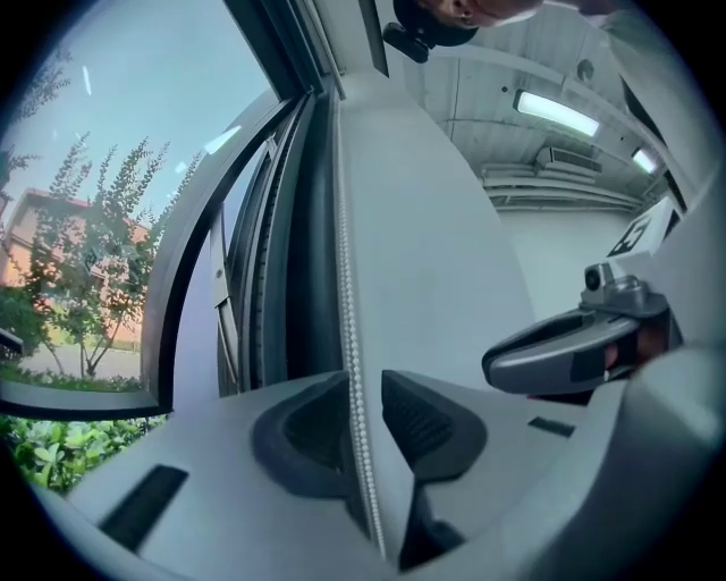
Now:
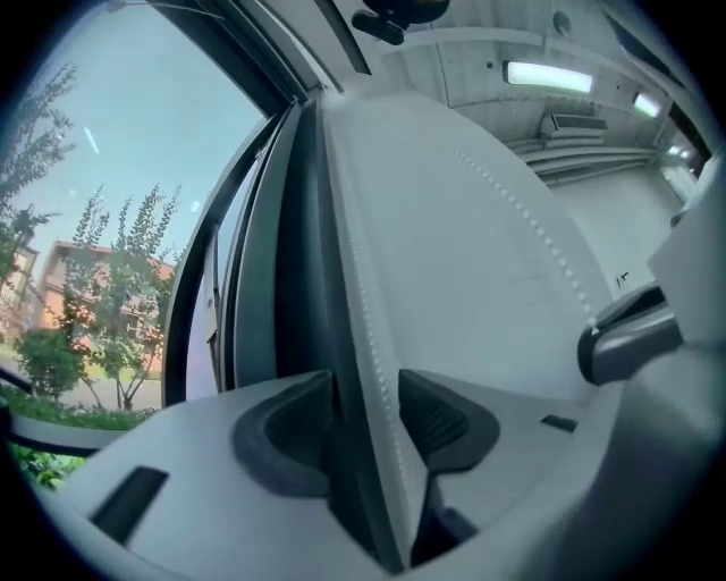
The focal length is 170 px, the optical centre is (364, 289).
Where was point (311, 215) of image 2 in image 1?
[318, 213]
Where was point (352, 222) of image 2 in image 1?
[349, 224]
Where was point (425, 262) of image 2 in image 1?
[399, 266]
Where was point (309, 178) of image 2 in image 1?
[318, 177]
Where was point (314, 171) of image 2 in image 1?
[324, 172]
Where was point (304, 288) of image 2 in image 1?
[309, 271]
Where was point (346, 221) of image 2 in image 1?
[344, 221]
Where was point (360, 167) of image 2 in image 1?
[362, 175]
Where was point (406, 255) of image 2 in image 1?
[386, 258]
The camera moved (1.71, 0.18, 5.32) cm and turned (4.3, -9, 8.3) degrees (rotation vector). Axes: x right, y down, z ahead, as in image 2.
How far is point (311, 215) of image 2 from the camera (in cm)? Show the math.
Match in image 1: (318, 213)
Lens distortion: small
With the camera's turn undone = (318, 213) rotated by (-4.3, 9, -8.3) degrees = (338, 235)
Parallax in x = 338 - 311 = 27 px
Pixels from centre = 338 - 364 = -26 px
Depth = (focal length * move right - pixels from centre * move ahead) / parallax = (170 * 1.71 - (-26) * 5.32) / 27 = (290.7 - (-138.32)) / 27 = 429.02 / 27 = 15.9 cm
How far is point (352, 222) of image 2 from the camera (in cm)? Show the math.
Match in image 1: (349, 224)
Lens distortion: small
With the camera's turn undone = (349, 224) rotated by (-4.3, 9, -8.3) degrees = (368, 239)
Parallax in y = 239 - 222 = 17 px
Pixels from centre = 239 - 289 = -50 px
Depth = (focal length * move down - pixels from centre * move ahead) / parallax = (170 * 0.18 - (-50) * 5.32) / 17 = (30.6 - (-266)) / 17 = 296.6 / 17 = 17.4 cm
